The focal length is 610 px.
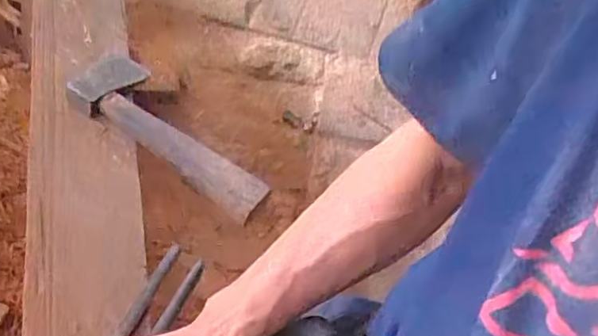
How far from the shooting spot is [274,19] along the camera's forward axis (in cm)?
186.2

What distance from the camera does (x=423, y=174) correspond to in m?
0.462

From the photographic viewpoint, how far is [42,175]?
2.169 feet

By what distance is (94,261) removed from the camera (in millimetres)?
644

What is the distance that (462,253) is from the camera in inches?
14.26

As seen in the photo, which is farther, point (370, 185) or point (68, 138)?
point (68, 138)

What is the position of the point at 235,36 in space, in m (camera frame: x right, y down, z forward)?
(-0.196, -0.389, 1.838)

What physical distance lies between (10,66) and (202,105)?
20.63 inches

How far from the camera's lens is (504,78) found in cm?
36.0

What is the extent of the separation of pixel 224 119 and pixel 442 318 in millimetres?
1346

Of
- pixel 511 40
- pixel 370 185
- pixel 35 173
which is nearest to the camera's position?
pixel 511 40

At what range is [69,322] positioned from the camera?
0.600 metres

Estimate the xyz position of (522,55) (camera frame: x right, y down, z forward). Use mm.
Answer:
(108, -56, 345)

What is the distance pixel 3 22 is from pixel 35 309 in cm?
121.4

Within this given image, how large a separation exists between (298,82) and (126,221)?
115.6cm

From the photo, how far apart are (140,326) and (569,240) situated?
0.448m

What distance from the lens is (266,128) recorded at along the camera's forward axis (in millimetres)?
1708

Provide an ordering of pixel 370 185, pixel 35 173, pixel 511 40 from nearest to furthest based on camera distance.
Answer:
pixel 511 40, pixel 370 185, pixel 35 173

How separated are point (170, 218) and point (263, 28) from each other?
0.694 meters

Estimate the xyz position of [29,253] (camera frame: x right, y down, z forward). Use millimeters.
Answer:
(-291, 93, 617)

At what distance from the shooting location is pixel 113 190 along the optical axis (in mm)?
697

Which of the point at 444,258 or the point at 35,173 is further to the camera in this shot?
the point at 35,173
